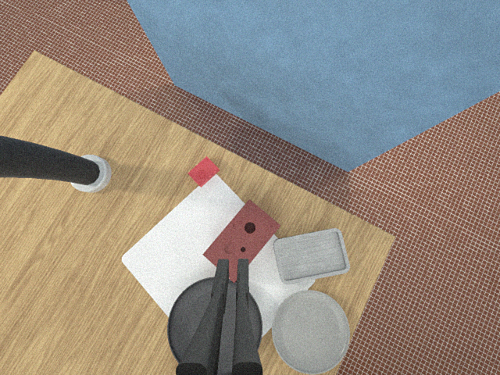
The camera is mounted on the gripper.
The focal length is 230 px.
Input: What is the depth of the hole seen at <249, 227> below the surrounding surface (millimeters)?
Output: roughly 30 millimetres
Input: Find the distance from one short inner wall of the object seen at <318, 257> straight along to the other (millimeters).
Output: roughly 140 millimetres
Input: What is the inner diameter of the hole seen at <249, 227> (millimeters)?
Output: roughly 24 millimetres
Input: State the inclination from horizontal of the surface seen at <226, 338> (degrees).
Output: roughly 0°
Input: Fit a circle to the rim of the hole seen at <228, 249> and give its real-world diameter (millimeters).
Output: roughly 19 millimetres
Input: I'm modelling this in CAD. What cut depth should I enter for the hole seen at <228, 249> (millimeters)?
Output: roughly 4 millimetres
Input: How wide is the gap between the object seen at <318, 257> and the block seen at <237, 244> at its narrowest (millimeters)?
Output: roughly 17 millimetres
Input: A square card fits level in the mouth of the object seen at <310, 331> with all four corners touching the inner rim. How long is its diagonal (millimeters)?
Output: roughly 160 millimetres
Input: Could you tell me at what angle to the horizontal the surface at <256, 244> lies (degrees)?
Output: roughly 0°
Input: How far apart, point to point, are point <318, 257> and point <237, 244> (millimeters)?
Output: roughly 189 millimetres
